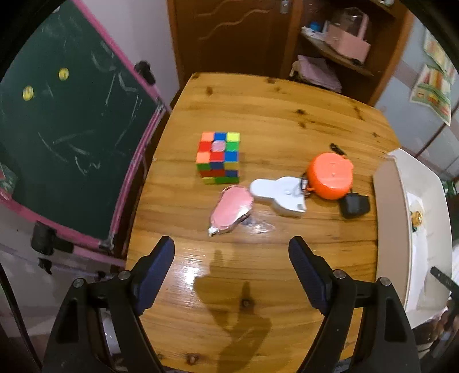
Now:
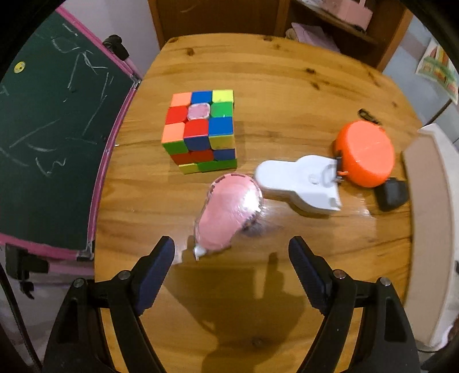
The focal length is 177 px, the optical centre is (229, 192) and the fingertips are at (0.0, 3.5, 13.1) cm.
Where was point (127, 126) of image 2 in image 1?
[163, 146]
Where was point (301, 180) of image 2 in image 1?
[279, 192]
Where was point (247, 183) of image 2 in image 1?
[244, 192]
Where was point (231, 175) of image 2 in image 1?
[234, 186]
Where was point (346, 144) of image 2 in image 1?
[313, 169]
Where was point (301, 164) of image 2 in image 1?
[280, 182]
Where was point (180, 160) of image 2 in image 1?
[204, 174]
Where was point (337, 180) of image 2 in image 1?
[304, 193]
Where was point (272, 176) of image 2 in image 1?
[260, 189]
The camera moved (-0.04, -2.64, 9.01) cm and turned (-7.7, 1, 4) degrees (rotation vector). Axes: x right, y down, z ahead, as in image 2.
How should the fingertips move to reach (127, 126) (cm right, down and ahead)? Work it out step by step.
Same point in image 1: (163, 146)
Lens distortion: too large to triangulate
Estimated depth ≈ 19.0 cm
Right of the camera ≈ -13.3 cm
Down from the camera ≈ -8.6 cm
From the fingertips = (right, down, depth) - fingertips = (-13.3, -8.6, 19.0) - (0.0, 3.5, 13.1) = (-13.3, -12.1, 5.9) cm
If I closed now, would that point be between the fingertips? no
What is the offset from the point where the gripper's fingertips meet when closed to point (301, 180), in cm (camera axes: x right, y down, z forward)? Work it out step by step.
Same point in image 1: (279, 192)
Lens distortion: too large to triangulate
Estimated depth ≈ 14.6 cm
Right of the camera ≈ 6.3 cm
Down from the camera ≈ -1.0 cm
From the fingertips = (right, down, depth) - fingertips = (6.3, -1.0, 14.6) - (0.0, 3.5, 13.1) = (6.3, -4.5, 1.5) cm
If I closed now, would that point be between the fingertips? no
